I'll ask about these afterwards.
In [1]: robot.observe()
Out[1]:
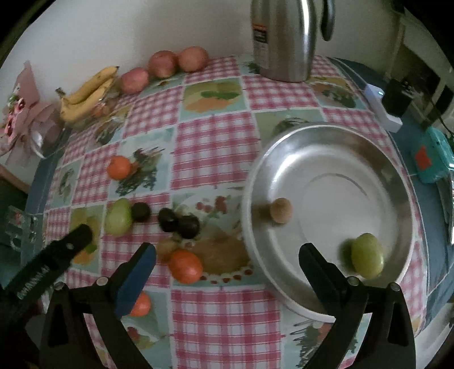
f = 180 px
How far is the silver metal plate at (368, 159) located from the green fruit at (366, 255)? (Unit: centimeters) 13.7
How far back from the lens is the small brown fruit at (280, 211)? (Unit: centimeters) 17.1
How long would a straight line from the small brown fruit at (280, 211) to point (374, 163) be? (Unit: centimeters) 16.5
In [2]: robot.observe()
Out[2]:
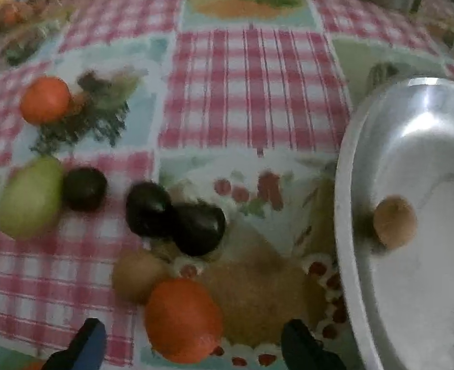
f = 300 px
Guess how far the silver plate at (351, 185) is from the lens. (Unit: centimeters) 12.4
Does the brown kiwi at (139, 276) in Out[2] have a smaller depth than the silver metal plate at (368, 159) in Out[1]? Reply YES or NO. YES
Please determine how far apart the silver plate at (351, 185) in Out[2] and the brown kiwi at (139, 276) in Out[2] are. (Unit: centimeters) 10.3
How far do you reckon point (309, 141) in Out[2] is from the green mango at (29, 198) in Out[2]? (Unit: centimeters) 16.2
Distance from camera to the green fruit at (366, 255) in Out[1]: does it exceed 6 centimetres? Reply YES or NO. YES
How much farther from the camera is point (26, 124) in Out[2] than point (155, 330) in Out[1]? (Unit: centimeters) 4.6
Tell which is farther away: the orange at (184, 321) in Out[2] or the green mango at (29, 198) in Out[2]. green mango
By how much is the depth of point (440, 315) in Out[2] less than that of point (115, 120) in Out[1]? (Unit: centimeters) 19.0
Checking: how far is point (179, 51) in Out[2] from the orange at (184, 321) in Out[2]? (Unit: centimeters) 19.5
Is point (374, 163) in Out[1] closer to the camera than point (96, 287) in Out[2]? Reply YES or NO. NO
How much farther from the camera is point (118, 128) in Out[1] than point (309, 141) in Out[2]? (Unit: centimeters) 12.6
